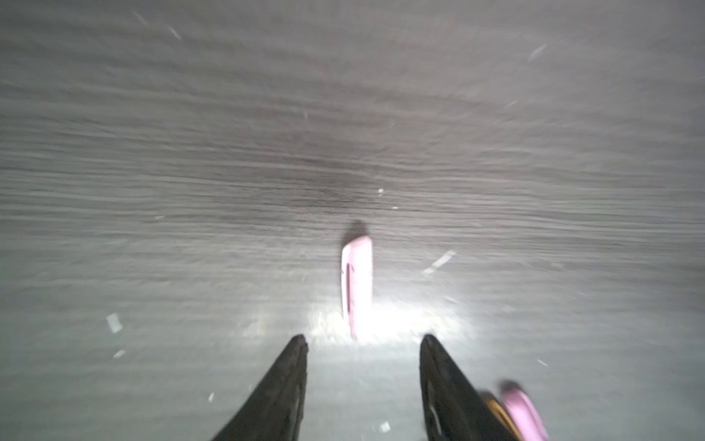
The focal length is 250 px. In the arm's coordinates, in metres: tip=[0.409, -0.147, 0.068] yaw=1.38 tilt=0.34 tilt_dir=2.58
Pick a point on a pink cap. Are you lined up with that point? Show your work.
Pink cap: at (357, 278)
Going straight down, the gripper lands at: (348, 294)
Gap right in the image ~ 0.004 m
Gap up in the image ~ 0.010 m
Image right, in the arm's axes = (cos(yaw), sin(yaw)) = (cos(1.38), sin(1.38)) = (0.190, 0.982)
Image up, in the arm's axes = (-sin(yaw), cos(yaw)) = (-0.982, 0.190)
Move = gap right * image right + gap up * image up = 0.004 * (0.190, 0.982) + 0.010 * (-0.982, 0.190) = (-0.009, 0.006) m
New position = tip + move = (0.409, -0.147) + (-0.009, 0.006) = (0.400, -0.141) m
Length of the move = sqrt((-0.009)**2 + 0.006**2) = 0.011 m
Lined up (within 0.02 m)? 0.011 < 0.02, so yes
